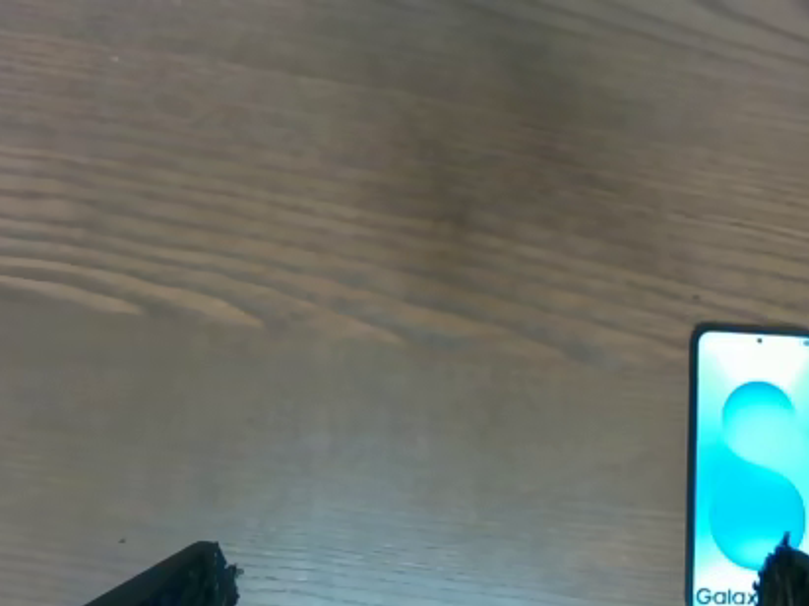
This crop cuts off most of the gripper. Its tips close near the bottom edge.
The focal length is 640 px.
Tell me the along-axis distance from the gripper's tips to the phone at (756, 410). 0.231 metres
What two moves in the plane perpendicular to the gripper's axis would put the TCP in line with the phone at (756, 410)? Right by 0.141 metres and down by 0.110 metres
